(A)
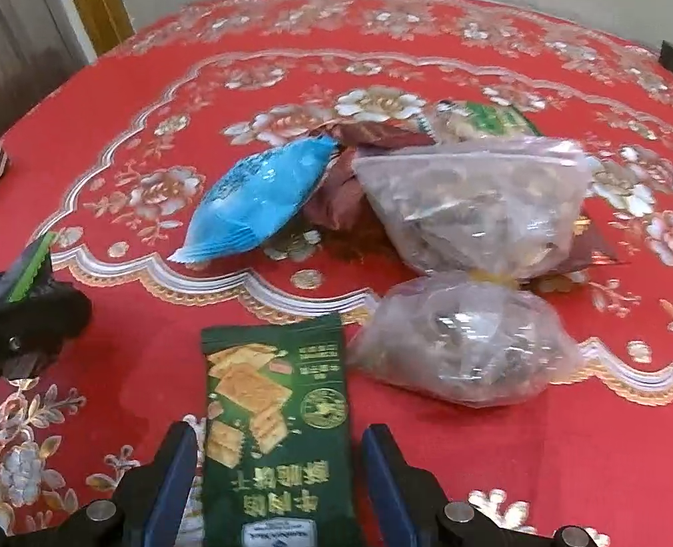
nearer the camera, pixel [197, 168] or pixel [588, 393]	pixel [588, 393]
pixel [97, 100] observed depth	34cm
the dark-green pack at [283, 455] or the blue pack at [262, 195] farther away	the blue pack
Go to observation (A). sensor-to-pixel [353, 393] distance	14cm
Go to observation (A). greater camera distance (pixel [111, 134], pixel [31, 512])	pixel [111, 134]
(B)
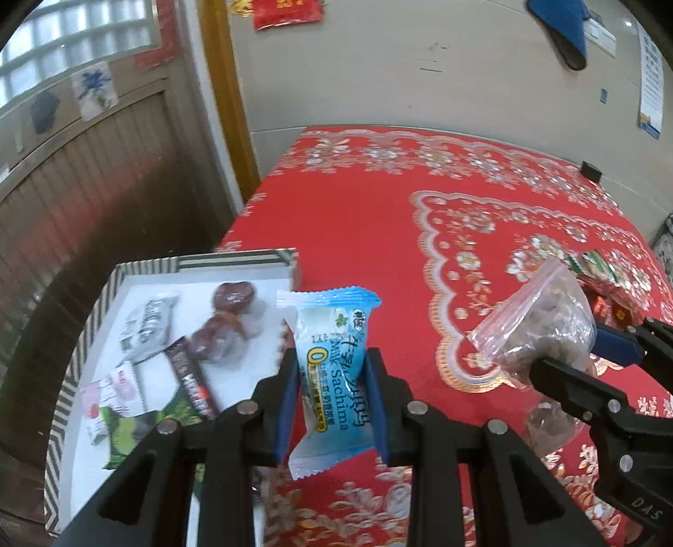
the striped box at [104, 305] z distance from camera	21cm
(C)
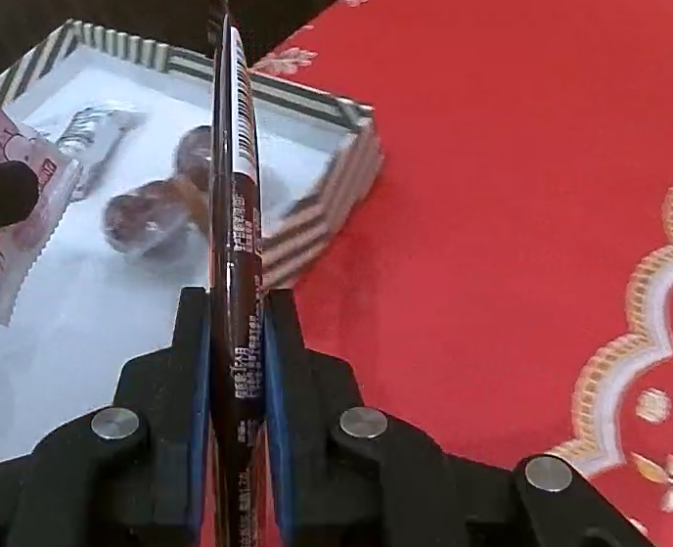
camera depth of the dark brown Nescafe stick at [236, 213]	11cm
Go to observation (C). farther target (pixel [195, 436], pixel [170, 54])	pixel [170, 54]
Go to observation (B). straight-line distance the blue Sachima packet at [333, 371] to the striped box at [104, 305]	27cm
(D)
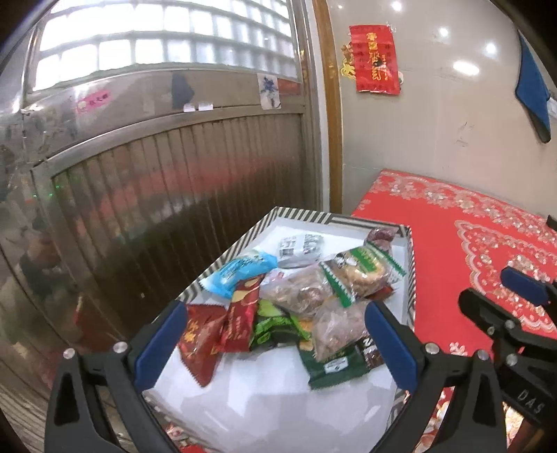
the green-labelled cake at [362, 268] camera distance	18cm
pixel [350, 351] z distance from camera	16cm
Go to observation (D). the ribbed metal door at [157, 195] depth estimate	26cm
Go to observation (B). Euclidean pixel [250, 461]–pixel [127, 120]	49cm
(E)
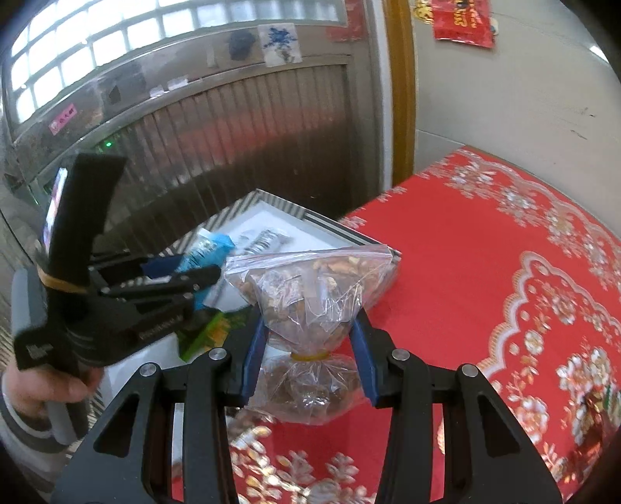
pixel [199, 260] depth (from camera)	19cm
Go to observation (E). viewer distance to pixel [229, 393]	6cm
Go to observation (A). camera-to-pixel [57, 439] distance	13cm
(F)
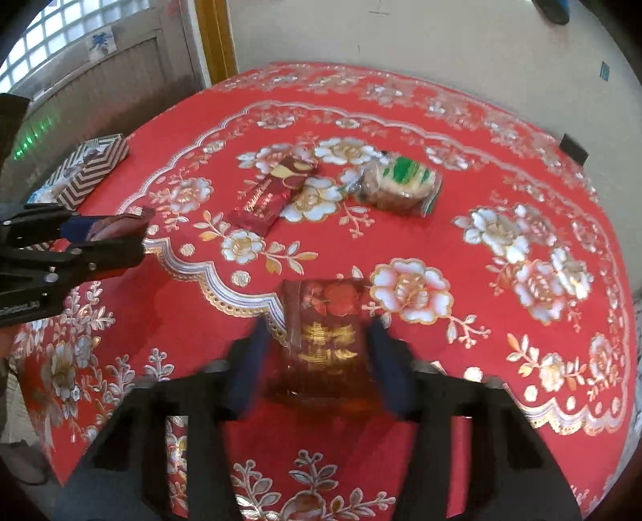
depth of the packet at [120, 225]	11cm
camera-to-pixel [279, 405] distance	11cm
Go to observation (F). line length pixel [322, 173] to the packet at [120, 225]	16cm
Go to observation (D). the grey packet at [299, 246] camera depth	28cm
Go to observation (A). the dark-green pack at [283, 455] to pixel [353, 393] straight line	3cm
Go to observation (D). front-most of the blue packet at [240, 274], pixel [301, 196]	the blue packet at [240, 274]
